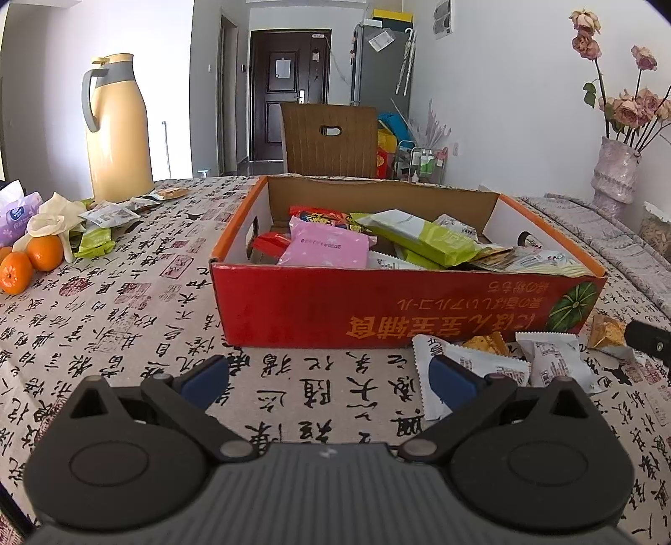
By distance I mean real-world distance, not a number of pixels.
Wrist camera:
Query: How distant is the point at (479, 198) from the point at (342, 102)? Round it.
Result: 441 centimeters
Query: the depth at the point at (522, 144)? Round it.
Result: 107 centimeters
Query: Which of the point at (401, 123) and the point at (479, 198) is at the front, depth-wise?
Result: the point at (479, 198)
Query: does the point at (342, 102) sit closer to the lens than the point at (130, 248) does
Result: nope
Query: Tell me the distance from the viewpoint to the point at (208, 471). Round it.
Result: 5 centimeters
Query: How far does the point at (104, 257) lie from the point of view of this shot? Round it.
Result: 32 centimeters
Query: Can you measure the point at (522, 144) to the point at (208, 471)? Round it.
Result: 146 centimeters
